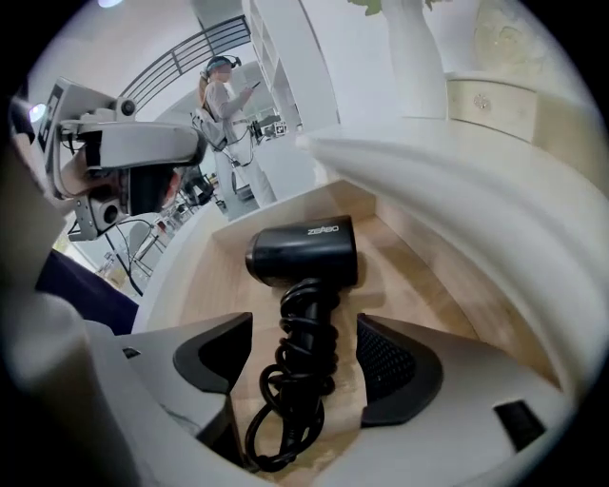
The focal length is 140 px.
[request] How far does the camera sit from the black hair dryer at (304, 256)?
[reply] approx. 5.1 in
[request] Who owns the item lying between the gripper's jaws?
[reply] The photo doesn't show who owns it, so I can't tell.
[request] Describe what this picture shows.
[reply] A gripper's two jaws are on either side of a black hair dryer with its cord wrapped around the handle, lying in an open wooden drawer, while a person wearing headgear stands in the background.
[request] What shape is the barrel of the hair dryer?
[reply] Roughly cylindrical.
